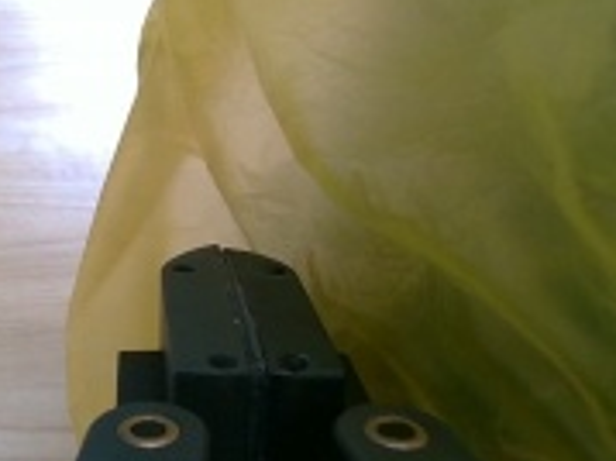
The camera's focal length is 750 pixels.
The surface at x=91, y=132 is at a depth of 24.4 centimeters.
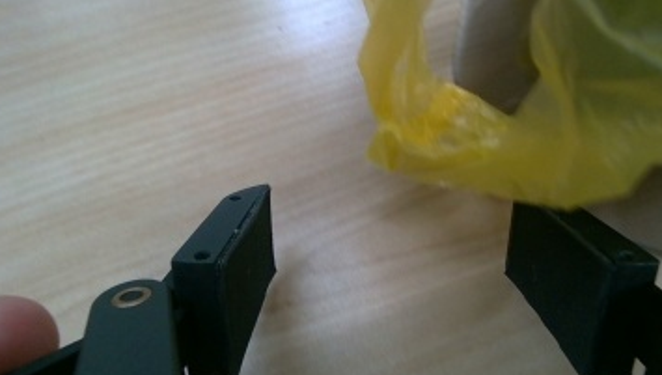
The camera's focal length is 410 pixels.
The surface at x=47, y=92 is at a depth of 15.9 centimeters.
